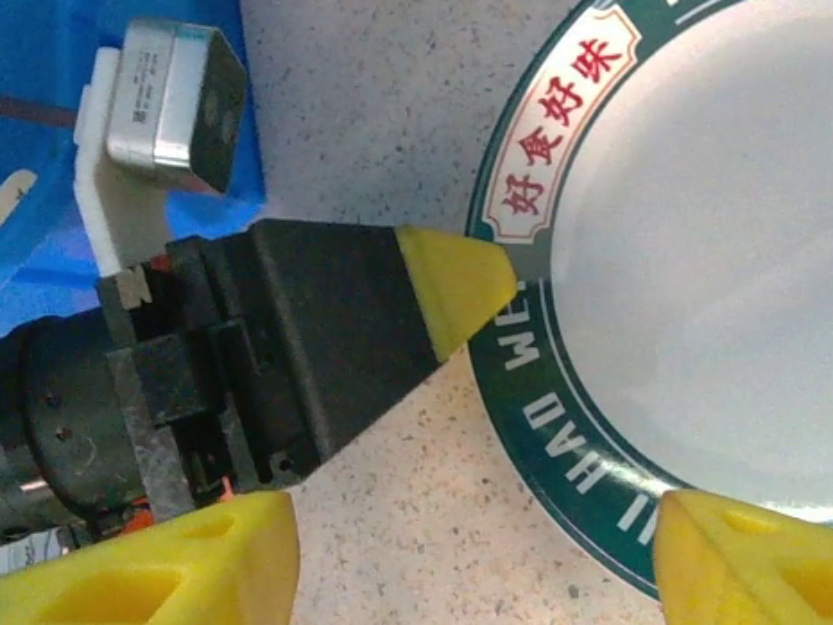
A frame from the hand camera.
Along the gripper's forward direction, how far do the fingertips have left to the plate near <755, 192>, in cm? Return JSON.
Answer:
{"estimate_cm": 10.8}
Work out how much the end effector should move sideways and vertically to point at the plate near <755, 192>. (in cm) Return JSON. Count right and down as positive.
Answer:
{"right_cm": 7.5, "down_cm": -0.8}
